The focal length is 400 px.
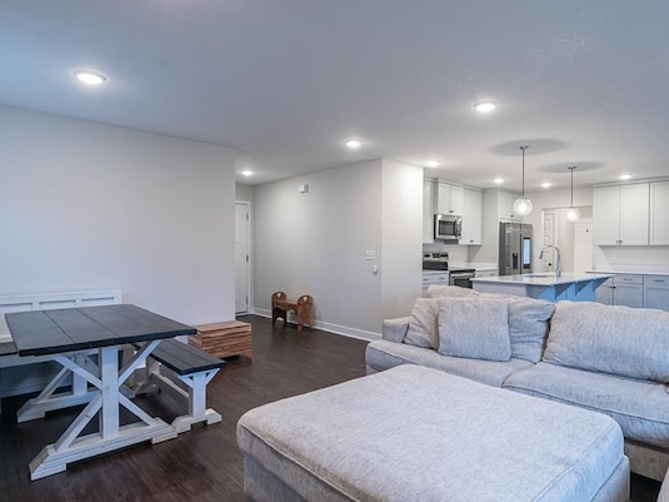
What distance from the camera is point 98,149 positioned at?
157 inches

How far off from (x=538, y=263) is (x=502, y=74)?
638 cm

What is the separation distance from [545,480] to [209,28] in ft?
8.42

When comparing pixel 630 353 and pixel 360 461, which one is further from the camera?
pixel 630 353

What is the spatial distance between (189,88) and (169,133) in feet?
4.51

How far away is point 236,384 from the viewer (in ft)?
12.2

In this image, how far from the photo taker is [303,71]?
2.74 metres

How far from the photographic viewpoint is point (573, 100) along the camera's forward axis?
123 inches

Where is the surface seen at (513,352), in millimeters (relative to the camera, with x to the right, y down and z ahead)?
(1300, 734, 2853)

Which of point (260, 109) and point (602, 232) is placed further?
point (602, 232)

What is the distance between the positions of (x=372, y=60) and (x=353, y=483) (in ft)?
7.65

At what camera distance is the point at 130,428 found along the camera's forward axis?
268 cm

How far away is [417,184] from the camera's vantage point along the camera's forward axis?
19.0ft

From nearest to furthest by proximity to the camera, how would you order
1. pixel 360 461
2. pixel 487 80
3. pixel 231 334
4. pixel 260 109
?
pixel 360 461, pixel 487 80, pixel 260 109, pixel 231 334

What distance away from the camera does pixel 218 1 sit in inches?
78.2

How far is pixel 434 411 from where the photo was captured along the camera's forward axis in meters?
1.80

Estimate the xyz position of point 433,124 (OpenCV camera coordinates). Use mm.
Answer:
(950, -1207, 3805)

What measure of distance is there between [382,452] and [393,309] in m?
4.04

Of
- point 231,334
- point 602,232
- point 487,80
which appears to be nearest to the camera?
point 487,80

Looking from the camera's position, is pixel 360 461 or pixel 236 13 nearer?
pixel 360 461

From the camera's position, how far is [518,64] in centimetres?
254

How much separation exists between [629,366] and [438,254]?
15.5ft

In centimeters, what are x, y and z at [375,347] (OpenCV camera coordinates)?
(34, 78, 324)
